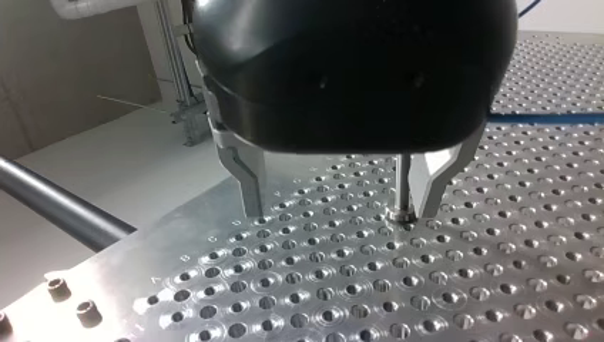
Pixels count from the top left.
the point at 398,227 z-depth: 254 mm
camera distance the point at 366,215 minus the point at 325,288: 51 mm
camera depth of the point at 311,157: 342 mm
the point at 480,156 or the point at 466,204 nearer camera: the point at 466,204
